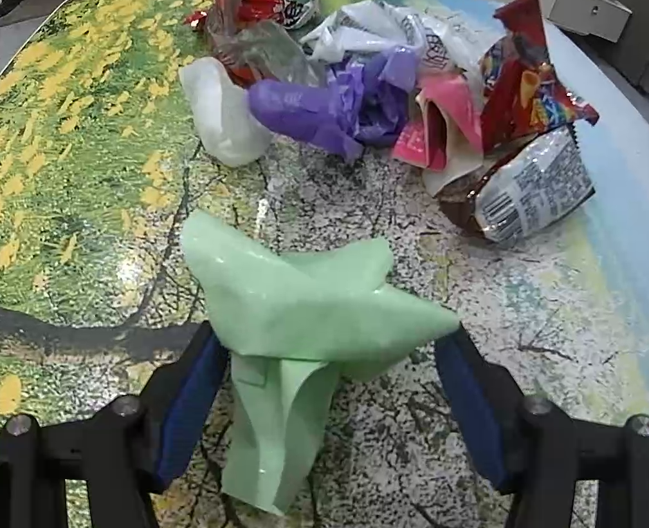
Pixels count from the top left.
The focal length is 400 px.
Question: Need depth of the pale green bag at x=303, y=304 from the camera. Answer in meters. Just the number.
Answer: 0.099

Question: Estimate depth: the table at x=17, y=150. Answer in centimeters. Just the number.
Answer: 16.9

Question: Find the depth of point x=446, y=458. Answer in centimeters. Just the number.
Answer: 11.8

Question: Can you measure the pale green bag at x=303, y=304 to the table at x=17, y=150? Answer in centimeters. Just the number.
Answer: 19.9

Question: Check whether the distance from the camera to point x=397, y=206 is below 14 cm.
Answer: no

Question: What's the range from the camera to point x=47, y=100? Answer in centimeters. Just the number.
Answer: 19.4

